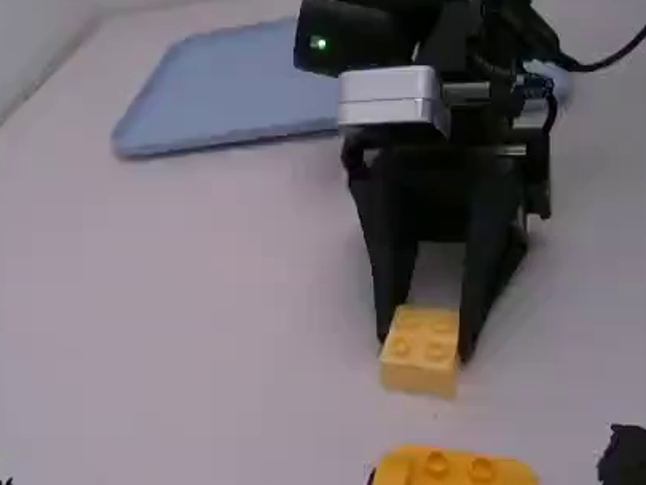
The z-distance from the camera to the spot at pixel 364,106 is 9.9 inches.
Measured from the camera, the spot at pixel 560,125 is 17.8 inches away.
In this image, the depth of the spot at pixel 279,23 is roughly 28.3 inches.
In this image, the depth of the spot at pixel 153,465 is roughly 10.9 inches.
The photo places the spot at pixel 546,35 at a depth of 12.3 inches.
